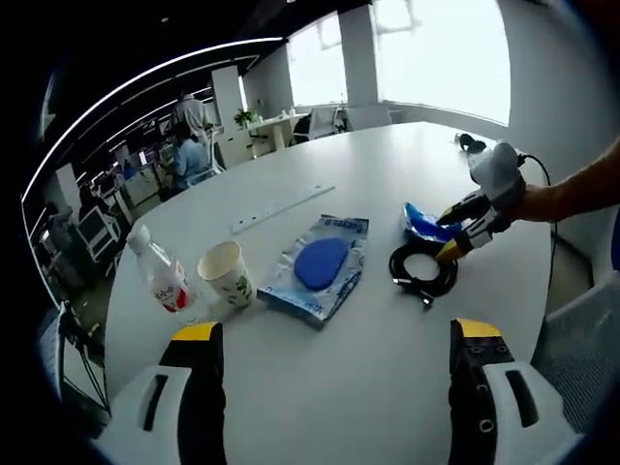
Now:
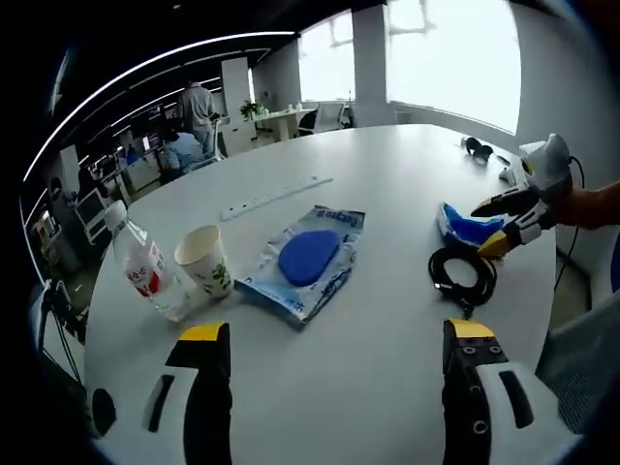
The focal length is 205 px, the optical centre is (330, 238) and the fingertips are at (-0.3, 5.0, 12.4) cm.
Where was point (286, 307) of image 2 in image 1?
[306, 310]
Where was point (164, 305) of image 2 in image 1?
[191, 319]
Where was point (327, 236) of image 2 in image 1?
[336, 243]
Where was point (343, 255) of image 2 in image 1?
[352, 259]
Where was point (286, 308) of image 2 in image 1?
[306, 311]
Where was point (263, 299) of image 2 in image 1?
[284, 305]
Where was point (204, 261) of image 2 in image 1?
[229, 275]
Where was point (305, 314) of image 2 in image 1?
[324, 315]
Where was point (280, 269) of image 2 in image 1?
[297, 277]
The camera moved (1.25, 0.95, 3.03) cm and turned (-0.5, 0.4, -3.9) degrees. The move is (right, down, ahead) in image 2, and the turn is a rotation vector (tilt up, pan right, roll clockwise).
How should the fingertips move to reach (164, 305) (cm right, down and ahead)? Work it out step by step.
In image 1: (191, 319)
Lens distortion: too large to triangulate
Depth ~ 18.8 cm
Right of the camera ~ -21.4 cm
Down from the camera ~ 8.6 cm
Offset = (right, down, depth) - fingertips = (-21.4, 8.6, 18.8) - (-0.3, 5.0, 12.4) = (-21.1, 3.6, 6.4) cm
If I closed now, would that point be between the fingertips? no
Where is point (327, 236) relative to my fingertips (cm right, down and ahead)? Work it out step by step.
In image 1: (336, 243)
Lens distortion: small
Corrected for the turn = (336, 243) rotated by (0.5, -0.4, 3.9) degrees = (334, 242)
Parallax in x = 334 - 327 = 7 px, too small to triangulate
Depth ~ 31.7 cm
Right of the camera = (x - centre x) * depth / focal length = (327 - 330) * 31.7 / 205 = -0.5 cm
Down from the camera = (y - centre y) * depth / focal length = (236 - 238) * 31.7 / 205 = -0.3 cm
Offset = (right, down, depth) - fingertips = (-0.5, -0.3, 31.7) - (-0.3, 5.0, 12.4) = (-0.2, -5.3, 19.3) cm
If I closed now, would that point be between the fingertips? no
